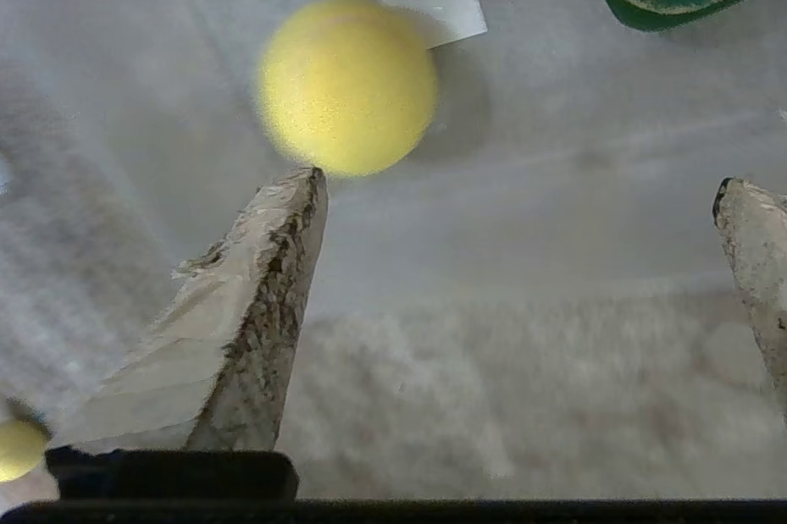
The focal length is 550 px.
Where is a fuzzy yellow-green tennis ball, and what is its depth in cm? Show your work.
Location: (347, 73)
Opposite edges: (266, 50), (430, 121)
Span in pixels = sqrt((430 - 266)^2 + (121 - 50)^2) = 179 px
Physical span: about 6.6 cm
Depth = focal length * physical span / span in pixels = 550 * 6.6 / 179 = 20.3 cm
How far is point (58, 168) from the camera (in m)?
0.378
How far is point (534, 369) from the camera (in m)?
0.320
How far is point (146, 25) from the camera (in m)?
0.291
